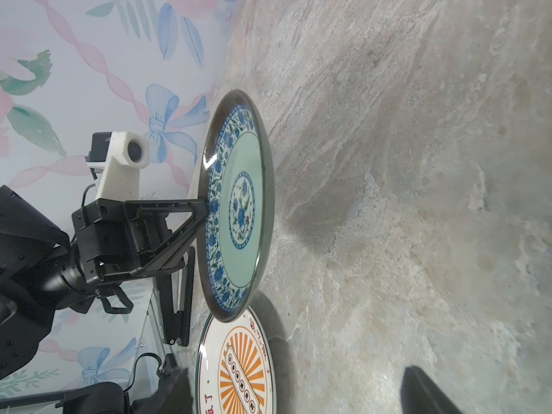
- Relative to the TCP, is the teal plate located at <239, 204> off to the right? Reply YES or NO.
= NO
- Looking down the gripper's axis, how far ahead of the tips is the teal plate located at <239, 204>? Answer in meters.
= 0.132
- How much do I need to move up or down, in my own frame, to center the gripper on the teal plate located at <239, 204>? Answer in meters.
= up 0.006
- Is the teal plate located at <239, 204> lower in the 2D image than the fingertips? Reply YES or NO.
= NO
